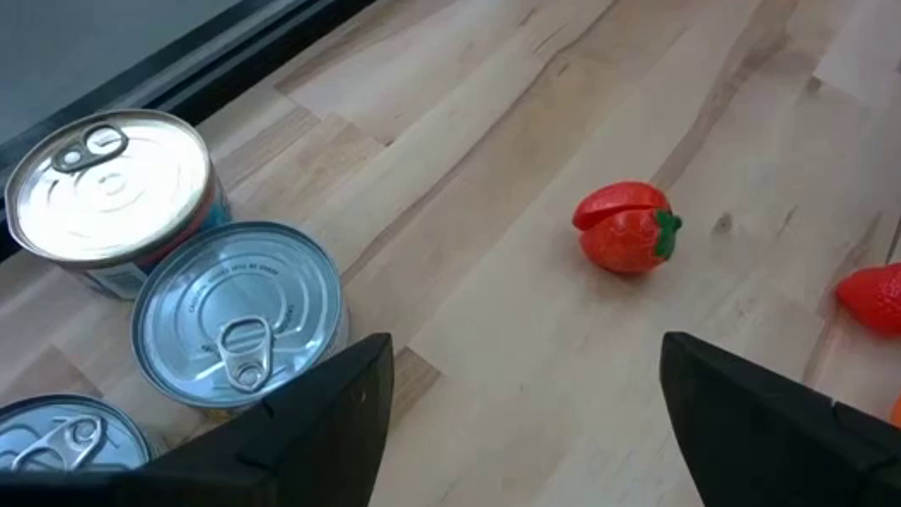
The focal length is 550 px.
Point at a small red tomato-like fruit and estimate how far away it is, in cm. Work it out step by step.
Location: (625, 197)
Edge pixels: (575, 212), (661, 192)
Size in the image = √((661 − 575)² + (212 − 192)²) = 88 px
Real size ≈ 4.2 cm
Distance = focal length × real size ÷ size in the image = 550 × 4.2 ÷ 88 = 26.2 cm
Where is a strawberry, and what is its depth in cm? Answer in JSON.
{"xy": [895, 294], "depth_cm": 25.8}
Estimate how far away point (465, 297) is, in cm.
27.6
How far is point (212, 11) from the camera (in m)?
0.364
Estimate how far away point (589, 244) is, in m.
0.274
